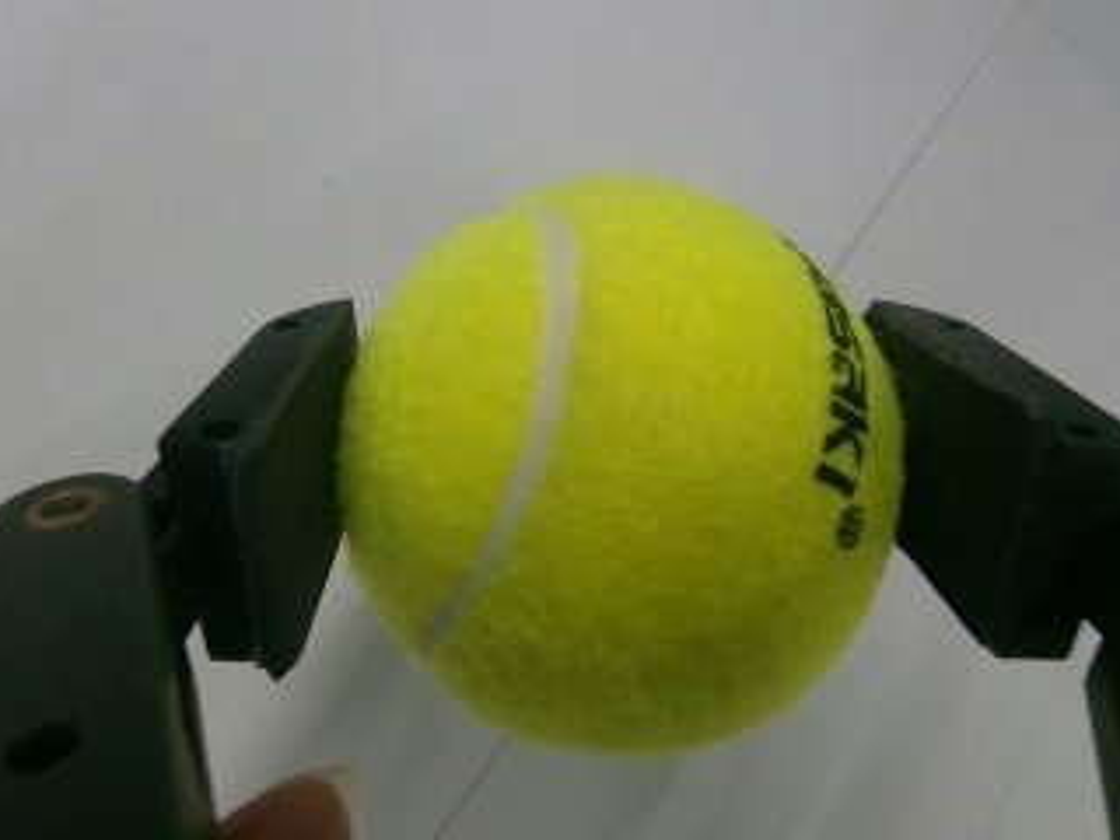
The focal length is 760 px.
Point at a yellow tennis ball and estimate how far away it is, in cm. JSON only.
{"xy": [617, 467], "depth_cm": 5.8}
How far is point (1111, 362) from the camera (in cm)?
18.5
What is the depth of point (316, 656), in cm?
14.2
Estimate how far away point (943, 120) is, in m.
0.19
